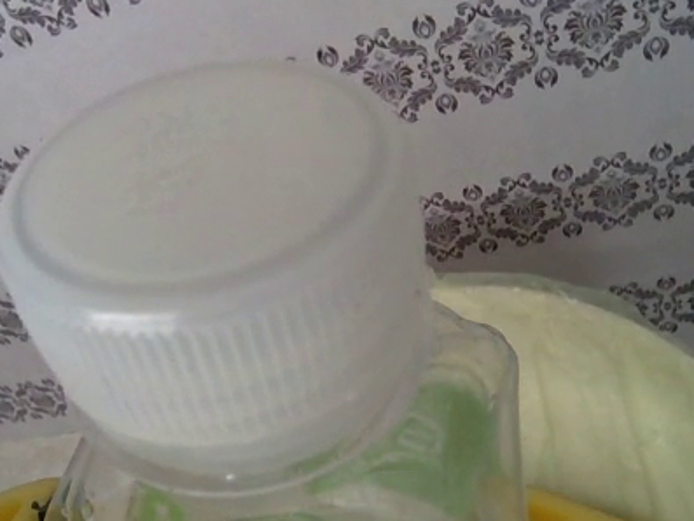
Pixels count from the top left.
(1) Compare the depth of the spot at pixel (666, 173) and the spot at pixel (652, 500). Which is farther?
Solution: The spot at pixel (666, 173)
(2) Need to know the nearer one: the spot at pixel (21, 375) or the spot at pixel (441, 112).
Solution: The spot at pixel (441, 112)
(3) Depth to the spot at pixel (422, 177), please. (in cm)
Solution: Around 48.8 cm
(4) What's the distance to the spot at pixel (114, 249) from the camera position? (in cm)
Solution: Around 6.4 cm
(5) The spot at pixel (53, 81) is how far from the camera? (in cm)
Solution: Around 43.9 cm
(6) How far are the spot at pixel (666, 173) and the spot at pixel (441, 112) from each other? (in cm)
Solution: Around 15.7 cm
